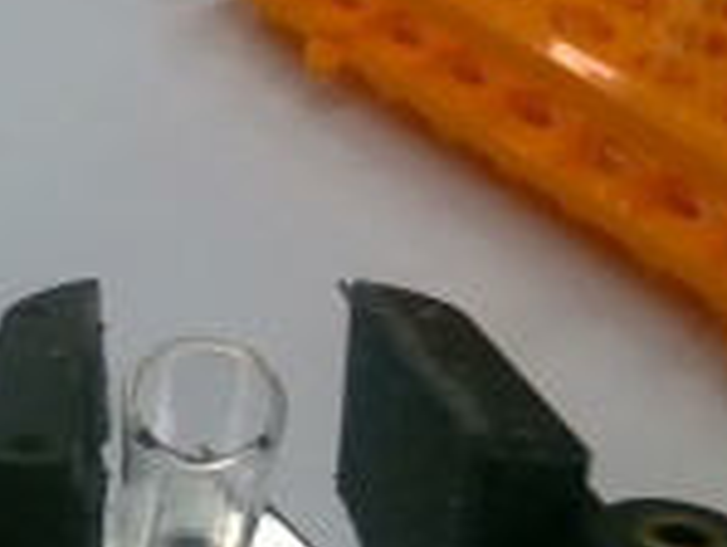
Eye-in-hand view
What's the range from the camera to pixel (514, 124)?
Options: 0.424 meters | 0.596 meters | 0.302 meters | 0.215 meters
0.302 meters
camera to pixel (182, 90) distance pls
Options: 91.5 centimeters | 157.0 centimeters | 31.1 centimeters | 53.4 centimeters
31.1 centimeters
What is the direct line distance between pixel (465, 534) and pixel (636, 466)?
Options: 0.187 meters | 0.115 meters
0.187 meters
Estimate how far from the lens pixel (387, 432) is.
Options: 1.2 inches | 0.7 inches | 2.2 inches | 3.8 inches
3.8 inches
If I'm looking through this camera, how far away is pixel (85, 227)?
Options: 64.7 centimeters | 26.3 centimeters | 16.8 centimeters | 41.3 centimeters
26.3 centimeters
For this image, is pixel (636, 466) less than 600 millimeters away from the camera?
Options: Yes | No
Yes
